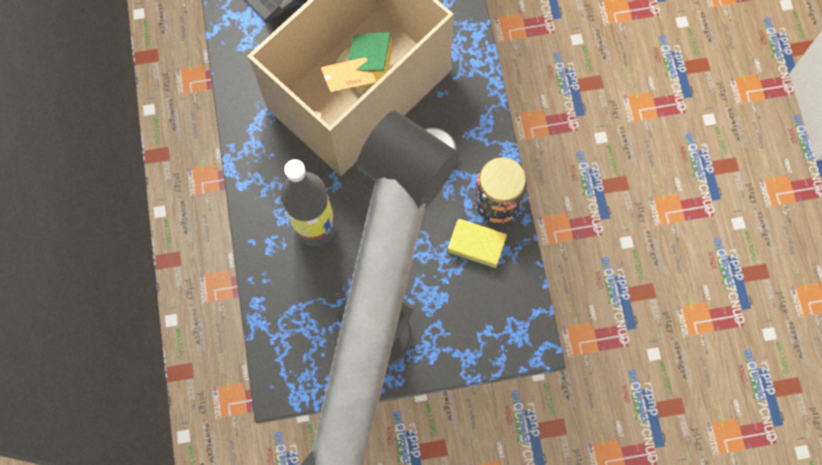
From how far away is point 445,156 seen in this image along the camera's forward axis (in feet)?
3.993

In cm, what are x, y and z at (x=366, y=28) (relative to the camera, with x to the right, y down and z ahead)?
(-8.6, -39.9, 202.1)

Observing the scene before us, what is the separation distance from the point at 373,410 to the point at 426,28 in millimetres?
894

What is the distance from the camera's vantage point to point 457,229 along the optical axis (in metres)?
1.869

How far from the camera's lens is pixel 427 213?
1.910 m

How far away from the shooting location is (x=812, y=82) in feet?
9.298

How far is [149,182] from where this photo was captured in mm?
2920

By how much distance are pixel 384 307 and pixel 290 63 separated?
806 mm

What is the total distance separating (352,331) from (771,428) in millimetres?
1810

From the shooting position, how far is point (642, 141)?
2929mm

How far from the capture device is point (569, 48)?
3.019m

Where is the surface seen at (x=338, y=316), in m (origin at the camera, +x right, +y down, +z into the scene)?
(-0.115, 0.134, 1.651)

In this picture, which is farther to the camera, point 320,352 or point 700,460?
point 700,460

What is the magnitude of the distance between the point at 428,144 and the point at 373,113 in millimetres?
624

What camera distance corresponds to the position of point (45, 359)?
1835 millimetres

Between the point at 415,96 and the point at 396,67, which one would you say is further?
the point at 415,96

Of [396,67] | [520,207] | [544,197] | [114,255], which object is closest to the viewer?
[396,67]
